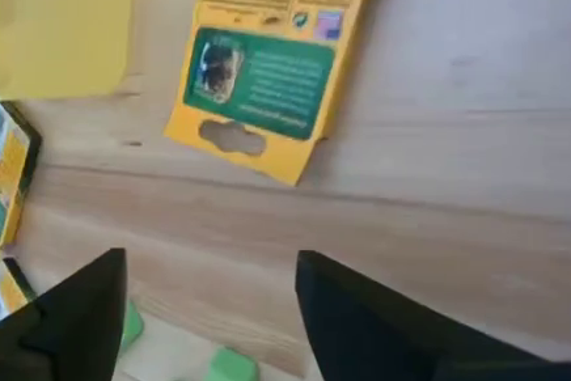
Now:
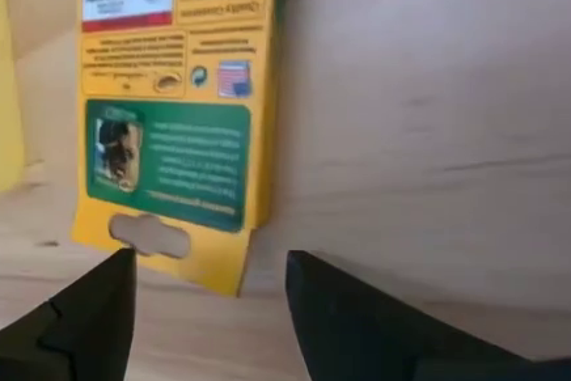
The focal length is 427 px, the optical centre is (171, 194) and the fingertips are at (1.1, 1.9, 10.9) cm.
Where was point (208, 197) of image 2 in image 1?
[287, 113]
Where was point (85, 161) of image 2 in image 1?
[188, 76]
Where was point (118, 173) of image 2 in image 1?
[215, 88]
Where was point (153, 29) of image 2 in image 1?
out of view
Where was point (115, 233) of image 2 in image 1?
[203, 134]
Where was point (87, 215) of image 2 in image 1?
[180, 118]
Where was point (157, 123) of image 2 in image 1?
[257, 52]
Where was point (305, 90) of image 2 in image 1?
[378, 43]
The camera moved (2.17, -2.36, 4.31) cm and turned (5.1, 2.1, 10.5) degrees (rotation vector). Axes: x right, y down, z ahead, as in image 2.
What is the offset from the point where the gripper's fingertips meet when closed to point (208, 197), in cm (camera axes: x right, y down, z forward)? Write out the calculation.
In image 1: (287, 113)
Lens distortion: small
Without the rotation = (287, 113) rotated by (-5.1, -2.1, -10.5) degrees = (256, 134)
Parallax in y = 134 − 197 = -63 px
Pixels from centre = 134 − 194 = -60 px
Depth = (focal length × move down − pixels from centre × move ahead) ÷ parallax = (427 × (-2.36) − (-60) × 4.31) ÷ (-63) = (-1007.72 − (-258.6)) ÷ (-63) = -749.12 ÷ (-63) = 11.9 cm
Right of the camera = (x − centre x) × depth ÷ focal length = (208 − 171) × 11.9 ÷ 427 = 1.0 cm
Down from the camera = (y − centre y) × depth ÷ focal length = (197 − 194) × 11.9 ÷ 427 = 0.1 cm
Offset = (right, down, depth) − fingertips = (1.0, 0.1, 11.9) − (1.1, 1.9, 10.9) = (-0.1, -1.8, 1.0) cm
If I closed now, would that point be between the fingertips? no
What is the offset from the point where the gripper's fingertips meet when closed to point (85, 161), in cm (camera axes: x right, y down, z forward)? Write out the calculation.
In image 1: (188, 76)
Lens distortion: small
Without the rotation = (188, 76) rotated by (-5.1, -2.1, -10.5) degrees = (154, 116)
Parallax in x = 154 − 85 = 69 px
Pixels from centre = 154 − 171 = -17 px
Depth = (focal length × move right − pixels from centre × move ahead) ÷ parallax = (427 × 2.17 − (-17) × 4.31) ÷ 69 = (926.59 − (-73.27)) ÷ 69 = 999.86 ÷ 69 = 14.5 cm
Right of the camera = (x − centre x) × depth ÷ focal length = (85 − 171) × 14.5 ÷ 427 = -2.9 cm
Down from the camera = (y − centre y) × depth ÷ focal length = (161 − 194) × 14.5 ÷ 427 = -1.1 cm
Offset = (right, down, depth) − fingertips = (-2.9, -1.1, 14.5) − (1.1, 1.9, 10.9) = (-4.0, -3.0, 3.6) cm
If I closed now, would that point be between the fingertips? no
